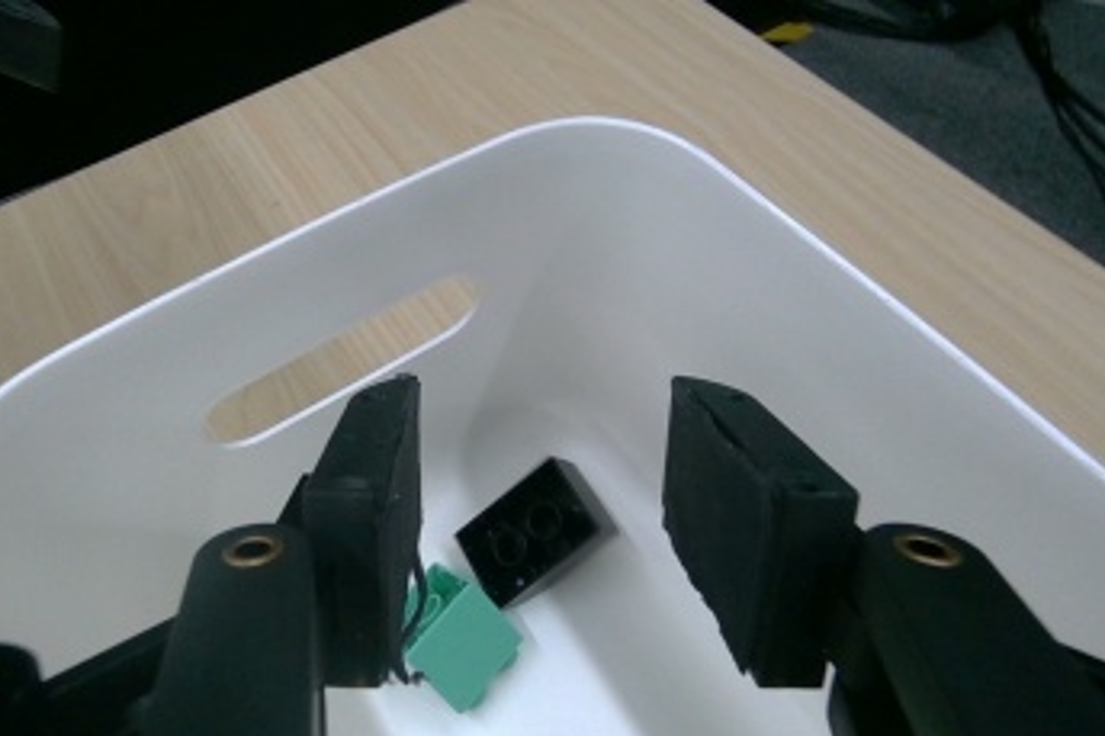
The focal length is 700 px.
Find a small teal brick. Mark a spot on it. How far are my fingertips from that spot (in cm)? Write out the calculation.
Where the fingertips would meet: pixel (538, 426), depth ≈ 11.2 cm
Small teal brick: pixel (464, 647), depth ≈ 22.1 cm
Ahead = object depth - fingertip depth = 22.1 - 11.2 = 10.9 cm
Right of the fingertips ≈ -1.5 cm
Down from the fingertips ≈ 7.7 cm
Straight-line distance = sqrt(ahead^2 + right^2 + down^2) = sqrt(10.9^2 + (-1.5)^2 + 7.7^2) = 13.4 cm
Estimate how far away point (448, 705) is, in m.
0.235
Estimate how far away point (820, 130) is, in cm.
37.4
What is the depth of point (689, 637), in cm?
24.1
